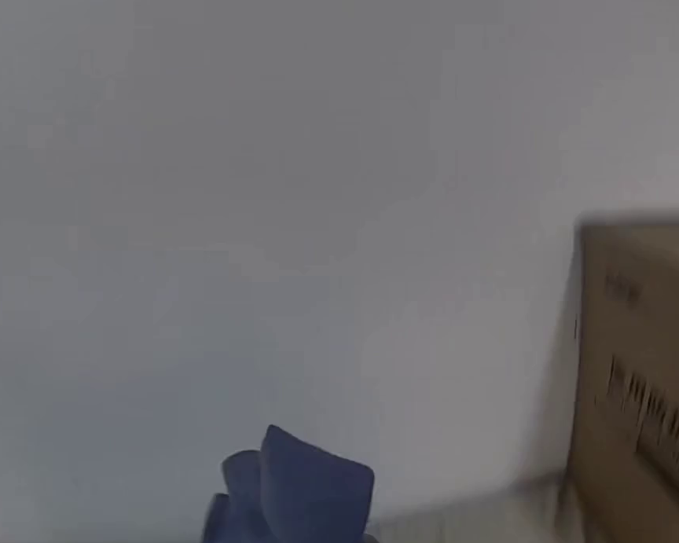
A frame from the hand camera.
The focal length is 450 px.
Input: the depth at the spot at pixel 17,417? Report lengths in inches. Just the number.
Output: 25.1
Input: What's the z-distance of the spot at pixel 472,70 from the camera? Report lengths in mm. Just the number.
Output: 549
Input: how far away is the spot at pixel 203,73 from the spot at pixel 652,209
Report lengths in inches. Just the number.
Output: 27.3
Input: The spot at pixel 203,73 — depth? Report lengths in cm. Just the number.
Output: 53.2
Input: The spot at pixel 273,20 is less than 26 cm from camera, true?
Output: no
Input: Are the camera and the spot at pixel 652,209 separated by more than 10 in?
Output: yes
